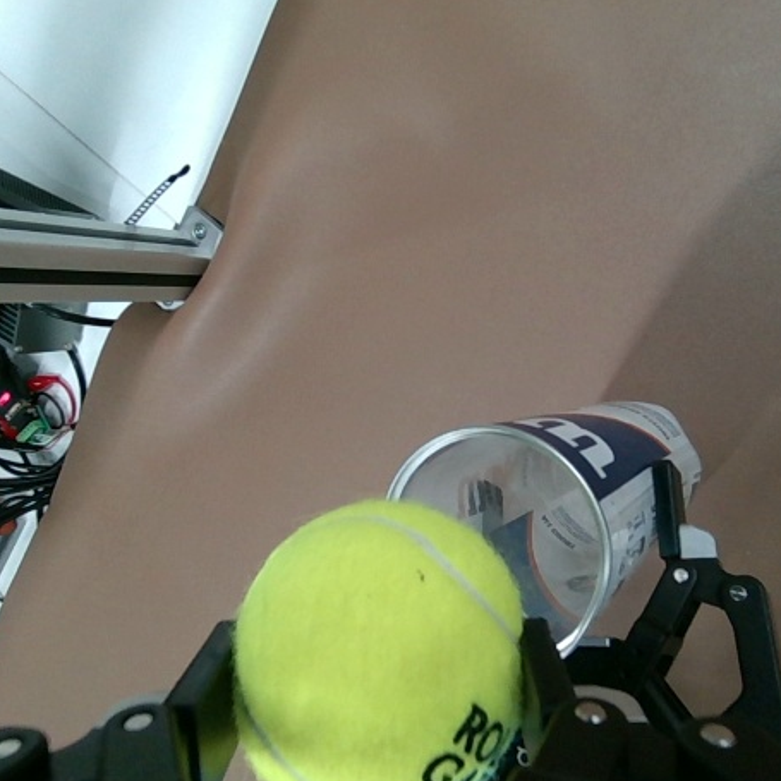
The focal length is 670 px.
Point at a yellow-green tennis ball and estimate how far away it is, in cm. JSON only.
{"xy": [378, 629], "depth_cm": 12.2}
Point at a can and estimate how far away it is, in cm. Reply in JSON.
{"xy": [556, 488], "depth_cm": 23.3}
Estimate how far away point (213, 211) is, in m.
0.482
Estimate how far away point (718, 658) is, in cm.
38.1
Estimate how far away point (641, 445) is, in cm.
26.3
